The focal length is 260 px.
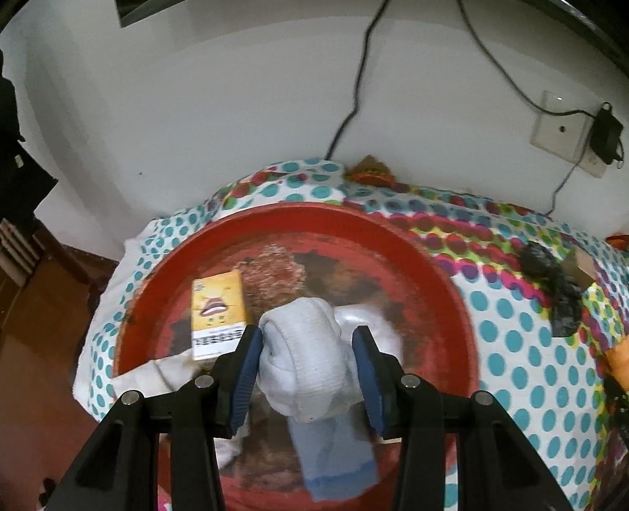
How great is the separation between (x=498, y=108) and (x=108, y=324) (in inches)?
29.37

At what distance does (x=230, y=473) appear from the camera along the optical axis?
0.15m

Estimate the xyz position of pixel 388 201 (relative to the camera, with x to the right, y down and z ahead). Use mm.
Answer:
(99, -73, 331)

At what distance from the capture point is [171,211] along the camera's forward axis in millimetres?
574

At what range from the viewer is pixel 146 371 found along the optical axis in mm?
163

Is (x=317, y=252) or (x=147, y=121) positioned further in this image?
(x=147, y=121)

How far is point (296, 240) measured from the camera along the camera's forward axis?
0.30 metres

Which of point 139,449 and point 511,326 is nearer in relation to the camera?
point 139,449

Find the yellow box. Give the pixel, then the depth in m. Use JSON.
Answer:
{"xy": [218, 313], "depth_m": 0.212}

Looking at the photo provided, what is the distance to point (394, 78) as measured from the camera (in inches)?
9.84

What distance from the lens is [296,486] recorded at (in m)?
0.14

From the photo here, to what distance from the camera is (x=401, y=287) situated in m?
0.25

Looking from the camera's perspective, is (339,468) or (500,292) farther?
(500,292)

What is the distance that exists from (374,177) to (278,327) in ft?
0.96

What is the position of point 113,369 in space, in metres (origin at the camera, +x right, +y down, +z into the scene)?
(-0.187, 0.105, 0.168)

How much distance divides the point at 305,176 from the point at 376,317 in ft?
0.73

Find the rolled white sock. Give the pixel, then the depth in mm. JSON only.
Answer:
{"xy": [304, 359], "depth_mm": 99}

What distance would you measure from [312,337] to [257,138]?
354 millimetres

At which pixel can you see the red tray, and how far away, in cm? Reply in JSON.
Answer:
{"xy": [442, 275], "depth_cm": 21.2}

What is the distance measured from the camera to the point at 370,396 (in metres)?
0.08
